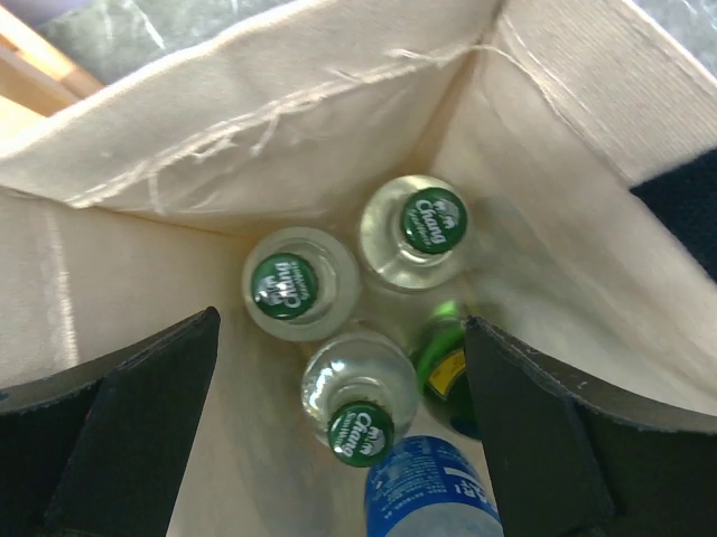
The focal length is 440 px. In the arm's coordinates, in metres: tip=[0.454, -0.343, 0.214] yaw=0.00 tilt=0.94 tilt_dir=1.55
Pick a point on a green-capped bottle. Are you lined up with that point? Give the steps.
Green-capped bottle: pixel (299, 280)
Going straight down, the gripper lands at: (341, 315)
Error right in the picture ~ -0.017 m
Error up in the picture ~ 0.015 m
Picture right, in the arm's axes = (cos(yaw), sin(yaw)) = (cos(0.00), sin(0.00)) = (1.000, 0.000)
Picture up, in the arm's axes = (-sin(yaw), cos(yaw)) = (0.000, 1.000)
Move = error right * picture right + error up * picture up = -0.017 * (1.000, 0.000) + 0.015 * (0.000, 1.000) = (-0.017, 0.015) m
New position = tip + move = (0.454, -0.343) + (-0.017, 0.015) = (0.437, -0.328) m
Length of the move = sqrt((-0.017)**2 + 0.015**2) = 0.023 m
Lined up (within 0.02 m)? 0.023 >= 0.02, so no
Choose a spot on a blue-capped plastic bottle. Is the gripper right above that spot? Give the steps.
Blue-capped plastic bottle: pixel (424, 491)
Going straight down, the gripper lands at: (341, 315)
Error right in the picture ~ 0.037 m
Error up in the picture ~ -0.076 m
Picture right, in the arm's axes = (cos(yaw), sin(yaw)) = (cos(0.00), sin(0.00)) = (1.000, 0.000)
Picture up, in the arm's axes = (-sin(yaw), cos(yaw)) = (0.000, 1.000)
Move = error right * picture right + error up * picture up = 0.037 * (1.000, 0.000) + (-0.076) * (0.000, 1.000) = (0.037, -0.076) m
New position = tip + move = (0.454, -0.343) + (0.037, -0.076) = (0.491, -0.419) m
Length of the move = sqrt(0.037**2 + (-0.076)**2) = 0.085 m
Lined up (within 0.02 m)? 0.085 >= 0.02, so no
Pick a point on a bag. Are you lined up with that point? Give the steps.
Bag: pixel (549, 105)
Going straight down, the gripper lands at: (341, 315)
Error right in the picture ~ 0.054 m
Error up in the picture ~ 0.059 m
Picture right, in the arm's axes = (cos(yaw), sin(yaw)) = (cos(0.00), sin(0.00)) = (1.000, 0.000)
Picture up, in the arm's axes = (-sin(yaw), cos(yaw)) = (0.000, 1.000)
Move = error right * picture right + error up * picture up = 0.054 * (1.000, 0.000) + 0.059 * (0.000, 1.000) = (0.054, 0.059) m
New position = tip + move = (0.454, -0.343) + (0.054, 0.059) = (0.508, -0.284) m
Length of the move = sqrt(0.054**2 + 0.059**2) = 0.080 m
Lined up (within 0.02 m)? 0.080 >= 0.02, so no
